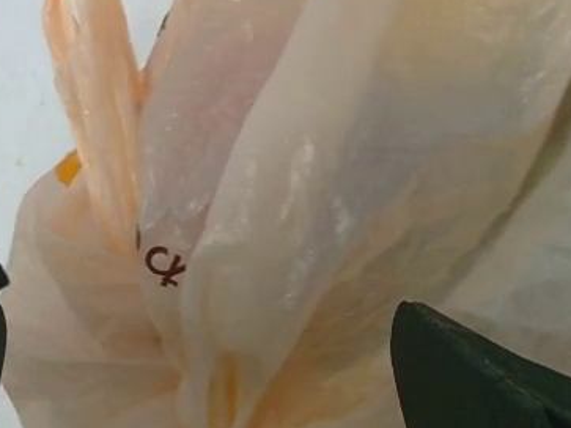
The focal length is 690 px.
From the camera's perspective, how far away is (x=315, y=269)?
15.5 cm

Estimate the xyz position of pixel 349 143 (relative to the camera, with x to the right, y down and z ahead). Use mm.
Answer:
(14, -15, 152)

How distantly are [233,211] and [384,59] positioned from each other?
1.84 inches

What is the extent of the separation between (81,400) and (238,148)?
10.4cm

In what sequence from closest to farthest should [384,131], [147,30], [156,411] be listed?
[384,131] → [156,411] → [147,30]

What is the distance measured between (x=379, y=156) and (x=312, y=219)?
20mm

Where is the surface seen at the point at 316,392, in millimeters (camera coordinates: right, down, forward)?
(8, 46, 175)

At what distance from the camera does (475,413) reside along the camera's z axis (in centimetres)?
10.7

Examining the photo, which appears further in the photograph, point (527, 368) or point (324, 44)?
point (324, 44)

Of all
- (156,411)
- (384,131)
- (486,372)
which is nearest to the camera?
(486,372)

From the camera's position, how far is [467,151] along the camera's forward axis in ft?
0.518

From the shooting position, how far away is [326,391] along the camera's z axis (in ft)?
0.576

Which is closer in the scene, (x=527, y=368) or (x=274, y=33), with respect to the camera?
(x=527, y=368)

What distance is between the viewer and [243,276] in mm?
155

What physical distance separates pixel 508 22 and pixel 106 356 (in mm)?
143

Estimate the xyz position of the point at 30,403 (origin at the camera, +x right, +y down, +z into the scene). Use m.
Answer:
(-0.084, 0.063, 0.216)

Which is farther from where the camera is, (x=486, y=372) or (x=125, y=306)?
(x=125, y=306)

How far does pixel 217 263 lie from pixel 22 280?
0.098m

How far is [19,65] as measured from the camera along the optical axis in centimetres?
41.5

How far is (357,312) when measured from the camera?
0.558 feet

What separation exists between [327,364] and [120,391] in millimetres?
69

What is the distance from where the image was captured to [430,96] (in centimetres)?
15.4

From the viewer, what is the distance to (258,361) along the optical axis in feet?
0.535
